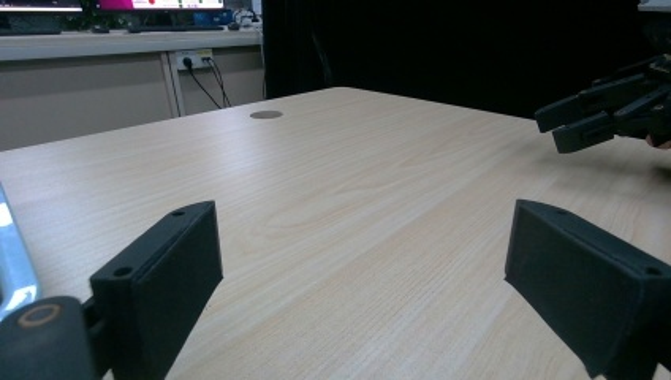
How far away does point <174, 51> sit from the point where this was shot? Depth: 151.5 centimetres.
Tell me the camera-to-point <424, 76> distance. The camera is 121.7 centimetres from point <424, 76>.
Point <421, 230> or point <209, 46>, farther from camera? point <209, 46>
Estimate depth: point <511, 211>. The depth is 26.3 centimetres.
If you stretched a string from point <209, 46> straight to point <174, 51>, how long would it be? 16.3 centimetres
